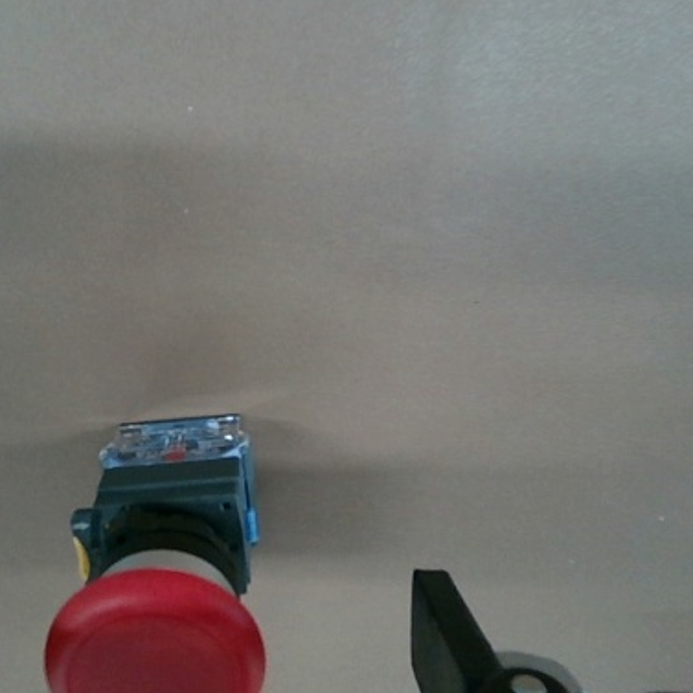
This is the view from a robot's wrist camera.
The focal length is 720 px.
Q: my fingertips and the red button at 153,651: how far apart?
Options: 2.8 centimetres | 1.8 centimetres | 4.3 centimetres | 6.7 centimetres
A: 4.3 centimetres
